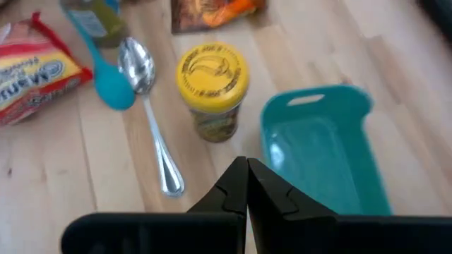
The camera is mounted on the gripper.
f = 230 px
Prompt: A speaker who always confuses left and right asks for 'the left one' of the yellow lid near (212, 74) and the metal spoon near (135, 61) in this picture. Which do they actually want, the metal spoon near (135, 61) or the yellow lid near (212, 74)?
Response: The yellow lid.

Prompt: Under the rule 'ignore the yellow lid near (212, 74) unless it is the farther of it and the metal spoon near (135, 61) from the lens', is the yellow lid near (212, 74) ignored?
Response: Yes.

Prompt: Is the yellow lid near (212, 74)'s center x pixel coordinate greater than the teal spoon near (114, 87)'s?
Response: Yes.

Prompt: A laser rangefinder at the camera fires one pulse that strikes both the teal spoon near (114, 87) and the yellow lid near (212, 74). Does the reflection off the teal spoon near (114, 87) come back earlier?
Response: No.

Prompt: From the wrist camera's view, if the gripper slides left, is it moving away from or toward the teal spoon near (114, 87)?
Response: Toward.

